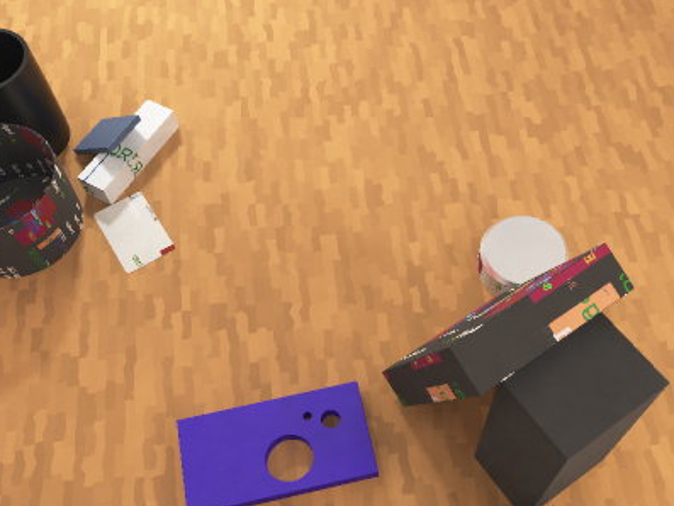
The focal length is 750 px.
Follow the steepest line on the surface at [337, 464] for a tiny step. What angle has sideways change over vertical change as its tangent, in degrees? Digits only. 90
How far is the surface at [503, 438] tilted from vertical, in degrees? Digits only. 0
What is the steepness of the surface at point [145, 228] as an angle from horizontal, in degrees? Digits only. 0
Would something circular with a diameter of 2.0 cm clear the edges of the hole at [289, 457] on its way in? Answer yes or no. yes
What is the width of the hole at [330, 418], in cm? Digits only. 1.7
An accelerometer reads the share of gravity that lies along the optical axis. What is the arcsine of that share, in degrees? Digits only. 58
